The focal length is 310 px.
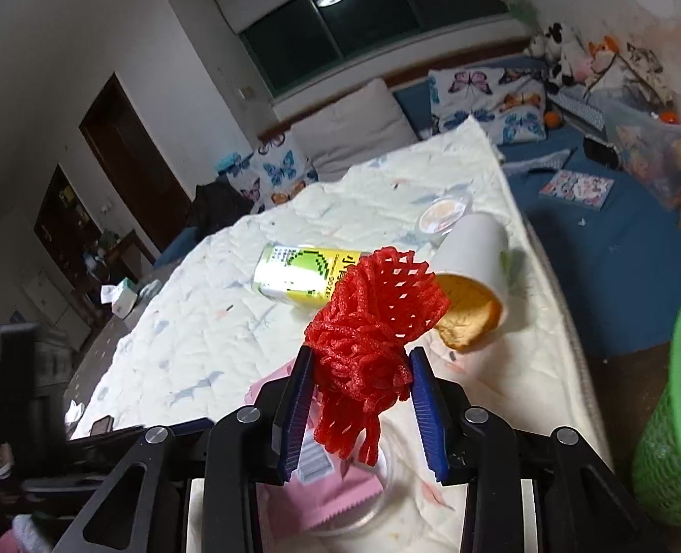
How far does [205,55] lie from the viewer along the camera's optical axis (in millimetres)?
1636

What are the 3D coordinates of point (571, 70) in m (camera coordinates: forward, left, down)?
(0.858, -0.993, -0.917)

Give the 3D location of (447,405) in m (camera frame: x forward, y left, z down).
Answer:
(0.081, -0.031, 0.038)

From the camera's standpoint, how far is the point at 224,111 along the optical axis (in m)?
1.824

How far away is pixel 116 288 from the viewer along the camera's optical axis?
2.582 ft

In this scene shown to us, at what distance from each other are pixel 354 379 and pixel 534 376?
0.138 m

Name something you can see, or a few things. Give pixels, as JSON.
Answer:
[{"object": "bunched red foam net", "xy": [376, 324]}, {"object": "clear plastic lid", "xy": [377, 509]}]

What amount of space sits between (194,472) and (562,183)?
3.423ft

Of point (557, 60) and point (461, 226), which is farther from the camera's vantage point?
point (557, 60)

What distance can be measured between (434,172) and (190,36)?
2.174 metres

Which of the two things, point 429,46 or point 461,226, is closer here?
point 461,226

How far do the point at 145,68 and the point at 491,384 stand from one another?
271.0cm

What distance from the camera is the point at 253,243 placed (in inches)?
23.81

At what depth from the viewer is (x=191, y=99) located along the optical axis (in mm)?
1782

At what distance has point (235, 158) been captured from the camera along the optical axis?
2.005m

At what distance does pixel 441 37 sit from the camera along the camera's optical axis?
1.643 meters

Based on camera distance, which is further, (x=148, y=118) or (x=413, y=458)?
(x=148, y=118)

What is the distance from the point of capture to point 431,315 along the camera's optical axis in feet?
0.452
